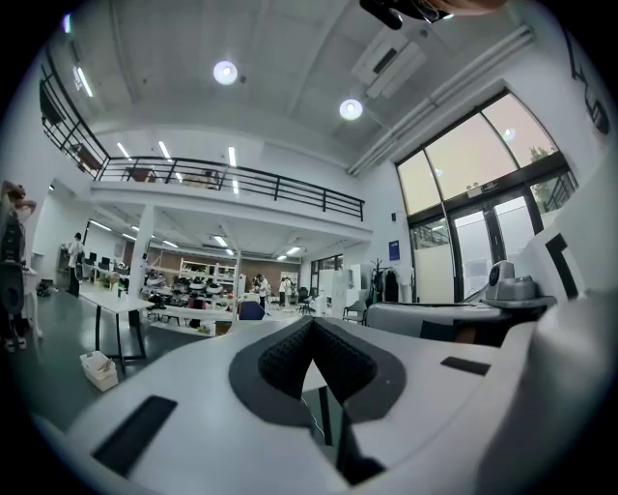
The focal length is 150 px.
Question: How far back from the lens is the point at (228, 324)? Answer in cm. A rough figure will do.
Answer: 251 cm

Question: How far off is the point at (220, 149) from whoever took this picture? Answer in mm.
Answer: 3568 mm

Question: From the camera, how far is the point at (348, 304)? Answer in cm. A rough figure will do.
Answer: 364 cm

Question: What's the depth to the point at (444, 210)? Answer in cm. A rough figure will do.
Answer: 231 cm

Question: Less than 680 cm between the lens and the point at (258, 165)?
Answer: Yep

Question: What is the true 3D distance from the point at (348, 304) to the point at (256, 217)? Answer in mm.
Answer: 3105 mm

